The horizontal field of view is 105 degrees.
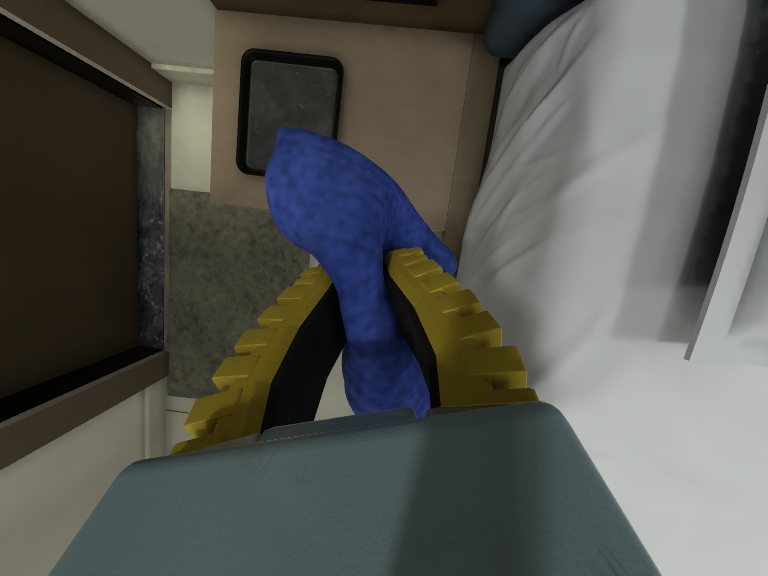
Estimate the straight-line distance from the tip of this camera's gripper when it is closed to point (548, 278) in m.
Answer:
0.371

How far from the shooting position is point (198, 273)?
3.302 ft

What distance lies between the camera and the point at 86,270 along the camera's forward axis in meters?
0.845

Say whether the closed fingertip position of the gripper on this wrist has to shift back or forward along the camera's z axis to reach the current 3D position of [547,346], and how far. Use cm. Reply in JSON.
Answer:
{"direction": "forward", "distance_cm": 28.3}

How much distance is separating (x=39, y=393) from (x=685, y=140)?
136.3 centimetres

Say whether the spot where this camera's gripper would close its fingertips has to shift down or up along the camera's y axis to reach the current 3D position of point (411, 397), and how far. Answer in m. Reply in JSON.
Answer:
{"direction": "down", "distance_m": 0.048}

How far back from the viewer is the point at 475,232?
0.565 meters

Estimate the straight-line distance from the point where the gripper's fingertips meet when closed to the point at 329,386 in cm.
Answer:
99.0

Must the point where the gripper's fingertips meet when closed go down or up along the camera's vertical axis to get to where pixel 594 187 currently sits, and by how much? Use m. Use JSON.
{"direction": "up", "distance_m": 0.129}

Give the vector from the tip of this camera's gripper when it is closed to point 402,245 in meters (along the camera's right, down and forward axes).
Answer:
(0.017, -0.019, 0.003)

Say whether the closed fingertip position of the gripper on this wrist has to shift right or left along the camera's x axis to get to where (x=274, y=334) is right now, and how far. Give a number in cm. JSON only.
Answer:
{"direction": "left", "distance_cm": 2.8}

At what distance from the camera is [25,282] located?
0.709 m

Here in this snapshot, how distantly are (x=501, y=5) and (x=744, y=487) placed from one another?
0.813 meters

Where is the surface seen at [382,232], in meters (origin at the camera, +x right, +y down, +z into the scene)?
(-0.001, -0.022, 0.118)

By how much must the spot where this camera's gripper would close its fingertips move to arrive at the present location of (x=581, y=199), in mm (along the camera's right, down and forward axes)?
(270, -116, 249)

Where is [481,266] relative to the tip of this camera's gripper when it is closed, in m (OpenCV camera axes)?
(0.186, -0.038, 0.396)

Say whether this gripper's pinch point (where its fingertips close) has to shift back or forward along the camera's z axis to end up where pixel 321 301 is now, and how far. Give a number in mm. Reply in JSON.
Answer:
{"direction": "back", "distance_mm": 29}

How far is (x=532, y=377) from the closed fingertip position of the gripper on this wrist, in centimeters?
39.5

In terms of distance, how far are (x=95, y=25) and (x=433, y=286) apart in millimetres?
1103

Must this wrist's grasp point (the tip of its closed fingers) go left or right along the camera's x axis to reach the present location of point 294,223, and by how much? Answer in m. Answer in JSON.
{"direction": "left", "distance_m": 0.027}
